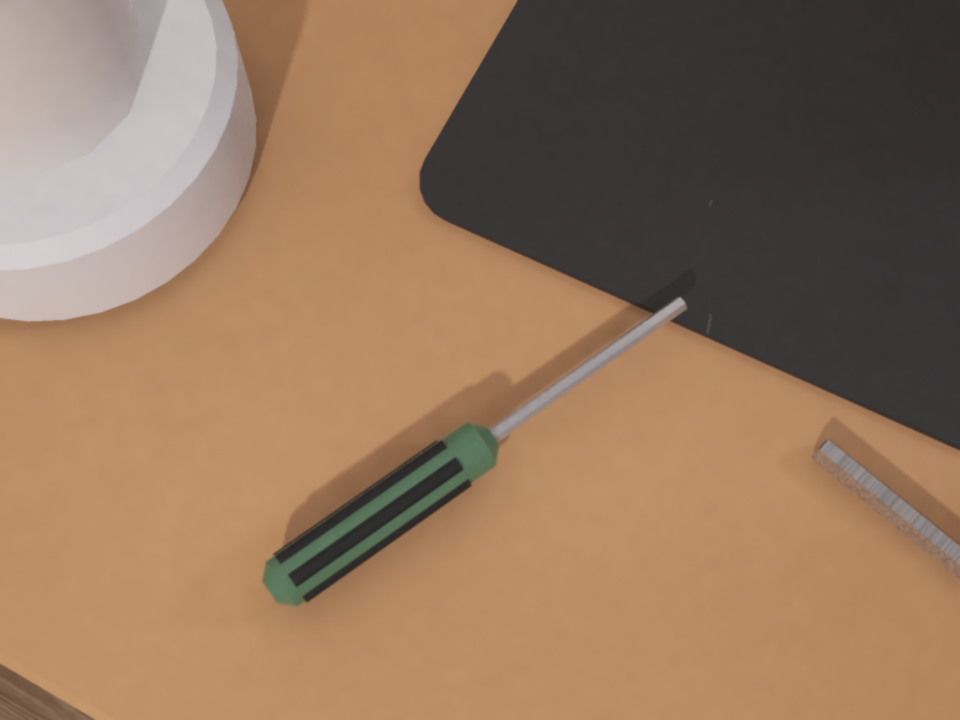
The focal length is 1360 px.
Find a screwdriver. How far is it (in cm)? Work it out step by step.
Pixel: (420, 486)
Opposite edges: (270, 592), (682, 300)
Size in the image = sqrt((682 - 270)^2 + (592 - 300)^2) = 505 px
True size ≈ 11.1 cm
Depth = focal length * true size / size in the image = 1360 * 11.1 / 505 = 29.9 cm
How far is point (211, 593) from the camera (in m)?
0.29
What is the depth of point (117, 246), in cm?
29.1
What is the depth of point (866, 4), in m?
0.34
